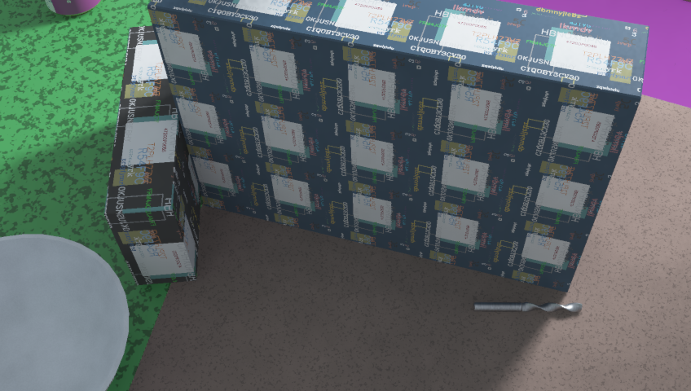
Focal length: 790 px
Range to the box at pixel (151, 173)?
50.5 centimetres
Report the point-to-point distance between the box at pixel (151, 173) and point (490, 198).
21.4 centimetres
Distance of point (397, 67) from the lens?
42.5 centimetres
